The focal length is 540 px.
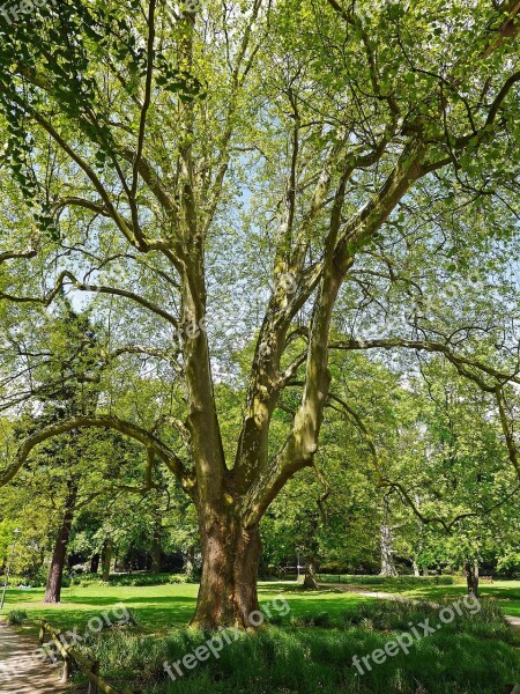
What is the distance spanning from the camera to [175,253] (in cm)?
885

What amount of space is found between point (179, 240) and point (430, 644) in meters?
7.07

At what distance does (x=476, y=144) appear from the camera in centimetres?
473

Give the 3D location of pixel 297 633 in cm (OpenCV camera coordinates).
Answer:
(58, 441, 831)

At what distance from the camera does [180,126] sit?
836cm

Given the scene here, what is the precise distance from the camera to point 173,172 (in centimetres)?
928

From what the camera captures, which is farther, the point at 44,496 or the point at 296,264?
the point at 44,496

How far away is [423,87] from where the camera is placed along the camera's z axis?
17.8ft

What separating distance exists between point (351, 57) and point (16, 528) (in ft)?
65.9

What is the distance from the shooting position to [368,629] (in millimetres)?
10078

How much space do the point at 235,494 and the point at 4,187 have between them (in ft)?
21.9

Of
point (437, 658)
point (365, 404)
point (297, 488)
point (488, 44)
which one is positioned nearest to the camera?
point (488, 44)

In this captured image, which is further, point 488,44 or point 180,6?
point 180,6

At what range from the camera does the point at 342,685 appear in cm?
652

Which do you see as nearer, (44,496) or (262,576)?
(44,496)

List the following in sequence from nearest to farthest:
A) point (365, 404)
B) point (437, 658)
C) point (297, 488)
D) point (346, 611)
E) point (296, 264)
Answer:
point (437, 658), point (296, 264), point (346, 611), point (365, 404), point (297, 488)

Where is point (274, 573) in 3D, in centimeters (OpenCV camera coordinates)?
(102, 1600, 3816)

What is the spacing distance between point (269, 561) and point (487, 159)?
3513 centimetres

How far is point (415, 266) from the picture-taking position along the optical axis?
1073 centimetres

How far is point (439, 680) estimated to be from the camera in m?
6.57

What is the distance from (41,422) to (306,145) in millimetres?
8665

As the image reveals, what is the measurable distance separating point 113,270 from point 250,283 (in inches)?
129

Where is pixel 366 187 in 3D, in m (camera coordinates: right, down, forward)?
(1.70, -2.53, 8.59)
